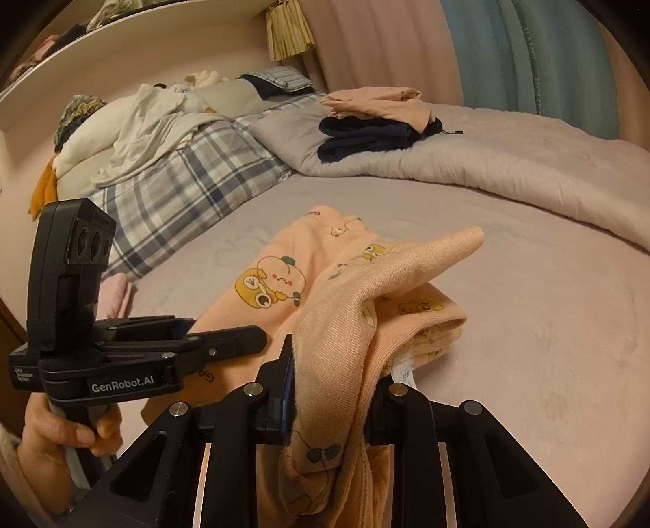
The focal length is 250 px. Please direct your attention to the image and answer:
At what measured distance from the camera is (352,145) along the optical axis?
0.499 metres

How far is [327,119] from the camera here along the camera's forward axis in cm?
48.5

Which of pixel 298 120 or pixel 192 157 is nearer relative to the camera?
pixel 192 157

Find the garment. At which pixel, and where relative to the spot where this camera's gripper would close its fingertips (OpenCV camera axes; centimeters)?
(284, 280), offset (-2.8, -3.5, 3.5)

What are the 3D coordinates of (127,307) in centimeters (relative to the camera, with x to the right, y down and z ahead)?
(-37.6, 5.6, 36.4)

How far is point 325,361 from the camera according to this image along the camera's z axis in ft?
0.243

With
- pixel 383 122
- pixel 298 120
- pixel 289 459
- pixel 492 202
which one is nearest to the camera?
pixel 289 459

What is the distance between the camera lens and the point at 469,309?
0.211 meters

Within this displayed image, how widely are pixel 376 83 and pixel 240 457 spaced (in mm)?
1218

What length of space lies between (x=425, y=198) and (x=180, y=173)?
0.546 metres

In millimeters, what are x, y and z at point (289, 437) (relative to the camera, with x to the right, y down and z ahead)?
(-12, 52, 69)

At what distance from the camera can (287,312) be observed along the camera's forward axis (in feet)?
0.520

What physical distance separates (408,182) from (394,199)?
7.5cm

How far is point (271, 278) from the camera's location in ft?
0.532

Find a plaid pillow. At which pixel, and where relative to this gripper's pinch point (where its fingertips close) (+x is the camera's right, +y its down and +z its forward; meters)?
(175, 191), offset (-0.350, -0.240, 0.353)

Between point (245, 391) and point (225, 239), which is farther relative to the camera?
point (225, 239)

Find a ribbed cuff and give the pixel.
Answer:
(455, 240)

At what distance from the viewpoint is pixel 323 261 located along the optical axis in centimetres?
17.9

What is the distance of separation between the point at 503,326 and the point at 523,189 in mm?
290

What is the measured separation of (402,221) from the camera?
1.192 feet
